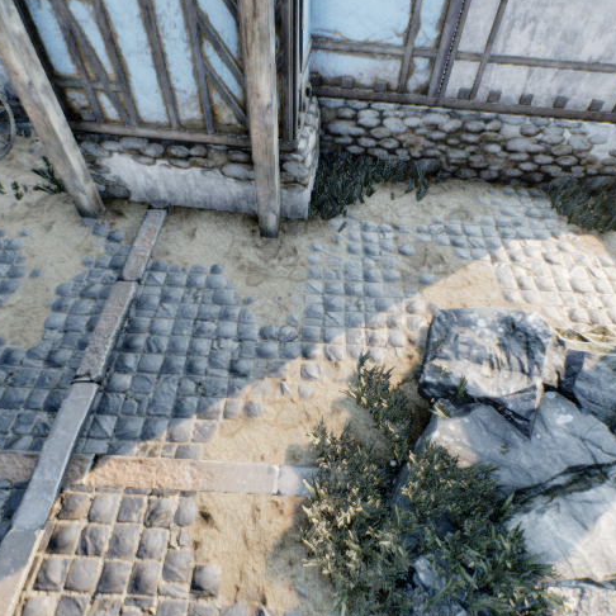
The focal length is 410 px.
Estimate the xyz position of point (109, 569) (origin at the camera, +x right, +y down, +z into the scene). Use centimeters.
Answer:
(-161, 213, 314)

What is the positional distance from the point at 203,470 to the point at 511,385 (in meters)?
2.95

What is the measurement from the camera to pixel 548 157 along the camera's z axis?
249 inches

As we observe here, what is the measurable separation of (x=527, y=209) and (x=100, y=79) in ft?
19.9

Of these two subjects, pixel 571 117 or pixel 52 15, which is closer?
pixel 52 15

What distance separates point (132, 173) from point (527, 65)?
5.53m

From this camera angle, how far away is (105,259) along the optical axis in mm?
5401

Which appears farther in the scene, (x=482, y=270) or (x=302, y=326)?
(x=482, y=270)

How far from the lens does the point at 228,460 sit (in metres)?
3.73

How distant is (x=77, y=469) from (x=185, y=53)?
4.43 m

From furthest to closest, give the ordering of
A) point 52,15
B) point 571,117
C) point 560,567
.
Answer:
point 571,117 → point 52,15 → point 560,567

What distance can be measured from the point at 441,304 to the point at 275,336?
82.7 inches

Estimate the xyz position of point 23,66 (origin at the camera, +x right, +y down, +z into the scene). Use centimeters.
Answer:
(-297, -249, 443)

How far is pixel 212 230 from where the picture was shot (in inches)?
229

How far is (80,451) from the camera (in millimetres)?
3751

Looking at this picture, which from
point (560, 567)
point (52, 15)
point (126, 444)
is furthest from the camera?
point (52, 15)

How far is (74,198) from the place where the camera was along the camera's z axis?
5677mm

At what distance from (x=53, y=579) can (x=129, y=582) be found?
61 cm

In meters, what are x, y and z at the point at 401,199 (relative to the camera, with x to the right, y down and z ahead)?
(1.44, -1.65, 6.40)

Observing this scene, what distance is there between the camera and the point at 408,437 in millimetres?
3926

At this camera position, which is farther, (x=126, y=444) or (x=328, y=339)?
(x=328, y=339)

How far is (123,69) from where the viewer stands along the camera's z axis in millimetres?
4845

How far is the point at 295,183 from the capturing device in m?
5.61
